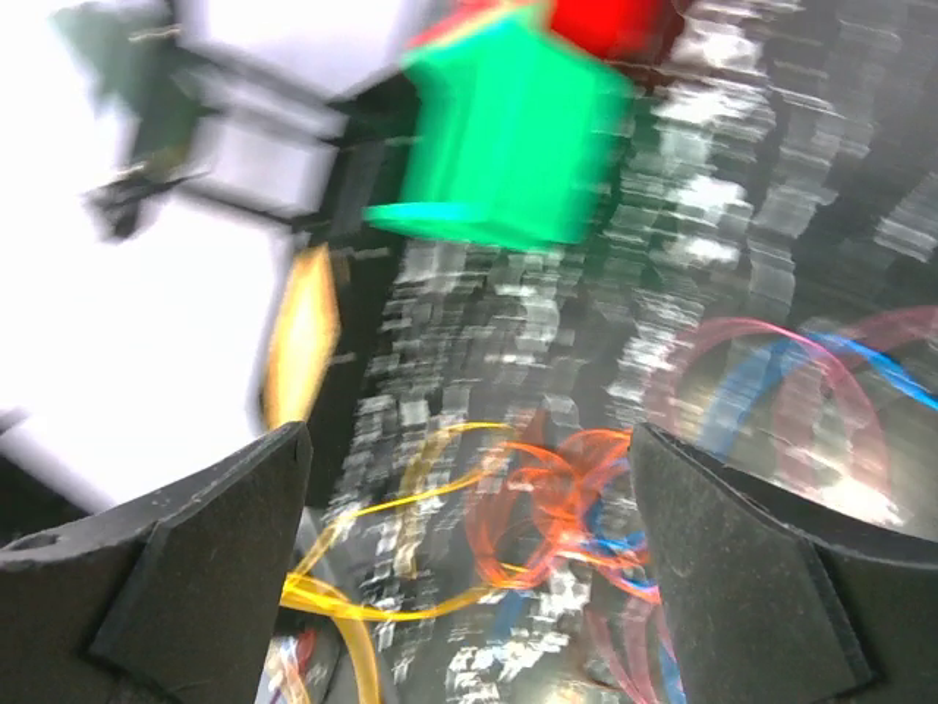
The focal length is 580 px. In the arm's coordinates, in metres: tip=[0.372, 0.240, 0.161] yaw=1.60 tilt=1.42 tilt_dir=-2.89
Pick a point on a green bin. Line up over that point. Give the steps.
Green bin: at (522, 113)
Spot straight below the gripper: (778, 494)
Offset right in the picture ≈ -0.047 m
Offset up in the picture ≈ 0.199 m
Picture right, in the arm's axes = (cos(yaw), sin(yaw)) = (cos(1.60), sin(1.60)) = (-0.029, 1.000)
Picture up, in the arm's axes = (-sin(yaw), cos(yaw)) = (-1.000, -0.029)
Move = offset right × picture right + offset up × picture up = -0.047 × (-0.029, 1.000) + 0.199 × (-1.000, -0.029) = (-0.198, -0.053) m
Goal = tip + move = (0.372, 0.240) + (-0.198, -0.053) = (0.174, 0.187) m
Length of the move = √((-0.198)² + (-0.053)²) = 0.205 m
Already lined up (within 0.02 m)? 0.205 ≥ 0.02, so no
